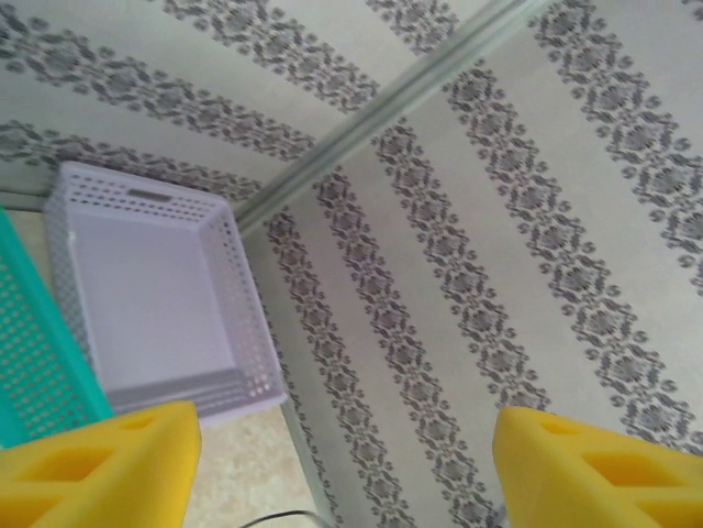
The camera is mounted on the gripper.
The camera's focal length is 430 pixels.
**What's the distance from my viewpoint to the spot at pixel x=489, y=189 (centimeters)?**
About 60.1 centimeters

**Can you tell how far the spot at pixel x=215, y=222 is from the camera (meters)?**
About 0.715 meters

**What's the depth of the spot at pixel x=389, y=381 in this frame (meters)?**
About 0.686 meters

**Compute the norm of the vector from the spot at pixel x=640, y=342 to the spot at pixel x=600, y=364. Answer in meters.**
About 0.052 meters

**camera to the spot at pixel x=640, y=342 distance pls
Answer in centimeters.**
About 50.3 centimeters

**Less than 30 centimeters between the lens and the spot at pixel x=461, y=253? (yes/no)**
No

